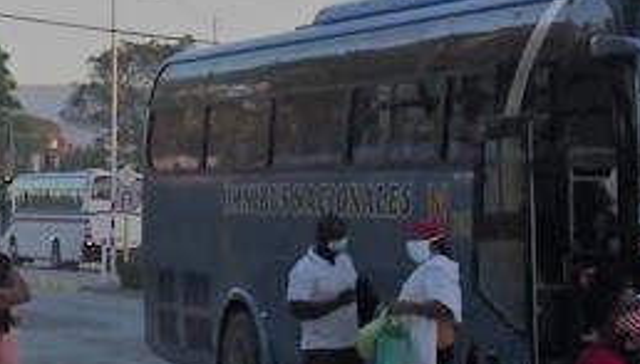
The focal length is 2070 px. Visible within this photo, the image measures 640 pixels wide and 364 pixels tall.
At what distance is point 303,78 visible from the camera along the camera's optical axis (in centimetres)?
1779

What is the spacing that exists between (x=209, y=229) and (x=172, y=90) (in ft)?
7.60

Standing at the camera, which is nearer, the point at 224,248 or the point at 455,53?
the point at 455,53

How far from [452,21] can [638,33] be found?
108 inches

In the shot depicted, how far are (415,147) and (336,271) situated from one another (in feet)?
9.52

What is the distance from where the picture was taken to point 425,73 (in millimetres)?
15640

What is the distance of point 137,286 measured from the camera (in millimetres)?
48592

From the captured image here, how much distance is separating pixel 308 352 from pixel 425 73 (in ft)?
10.7

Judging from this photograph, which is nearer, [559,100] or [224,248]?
[559,100]

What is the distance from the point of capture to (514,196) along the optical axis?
14.1 m

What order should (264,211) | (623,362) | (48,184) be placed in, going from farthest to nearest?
(48,184) → (264,211) → (623,362)

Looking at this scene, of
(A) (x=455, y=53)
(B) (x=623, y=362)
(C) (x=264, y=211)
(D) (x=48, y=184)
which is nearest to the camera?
(B) (x=623, y=362)

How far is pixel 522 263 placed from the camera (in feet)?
45.2

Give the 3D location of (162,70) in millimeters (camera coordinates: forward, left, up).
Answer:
(21687, 1652, 1171)

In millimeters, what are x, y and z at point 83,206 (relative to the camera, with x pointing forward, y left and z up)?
(66167, 7593, -795)

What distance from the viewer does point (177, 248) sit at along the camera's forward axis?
20399mm

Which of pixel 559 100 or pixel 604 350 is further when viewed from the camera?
pixel 559 100

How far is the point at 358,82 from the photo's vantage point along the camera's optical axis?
1679cm

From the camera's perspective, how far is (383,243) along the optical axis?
1601 centimetres

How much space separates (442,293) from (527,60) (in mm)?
2123

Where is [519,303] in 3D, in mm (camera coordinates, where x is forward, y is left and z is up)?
(13761, -1322, -806)

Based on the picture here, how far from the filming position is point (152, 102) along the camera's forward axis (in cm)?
2198

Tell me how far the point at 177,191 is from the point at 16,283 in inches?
335
